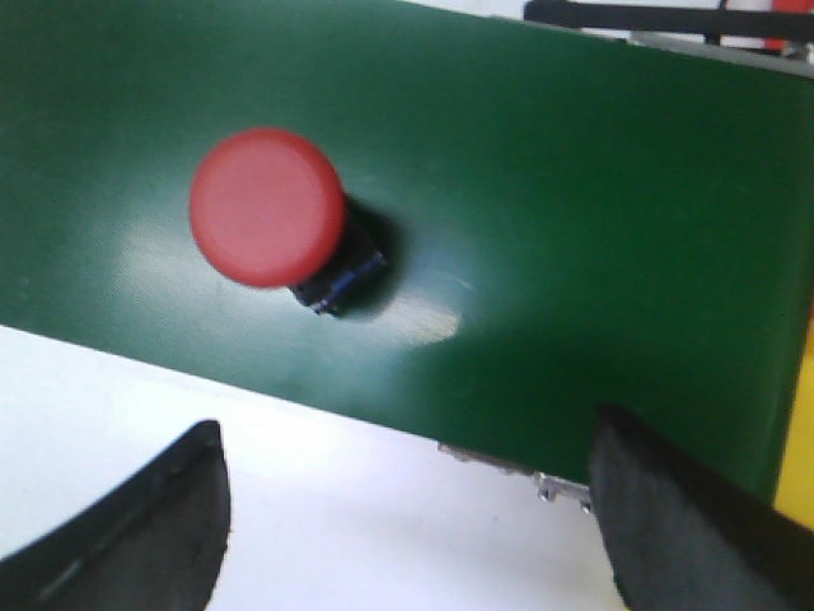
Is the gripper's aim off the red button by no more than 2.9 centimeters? Nope
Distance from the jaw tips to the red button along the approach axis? 4.7 centimeters
